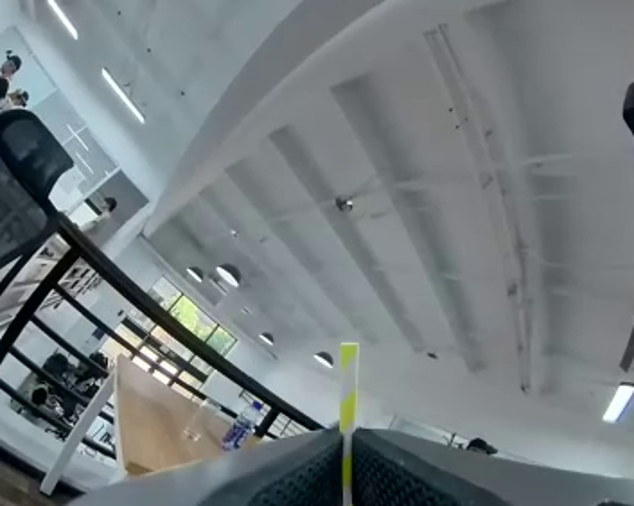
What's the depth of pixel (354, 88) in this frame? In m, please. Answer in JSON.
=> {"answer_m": 2.940}
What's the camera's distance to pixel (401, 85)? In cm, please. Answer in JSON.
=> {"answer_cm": 254.7}
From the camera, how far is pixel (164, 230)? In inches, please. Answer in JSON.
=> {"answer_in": 302.6}
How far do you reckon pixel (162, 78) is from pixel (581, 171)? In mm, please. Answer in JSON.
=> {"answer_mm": 6257}
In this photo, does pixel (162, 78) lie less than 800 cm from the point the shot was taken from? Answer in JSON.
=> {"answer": true}
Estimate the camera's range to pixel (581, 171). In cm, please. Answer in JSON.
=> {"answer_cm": 181.2}
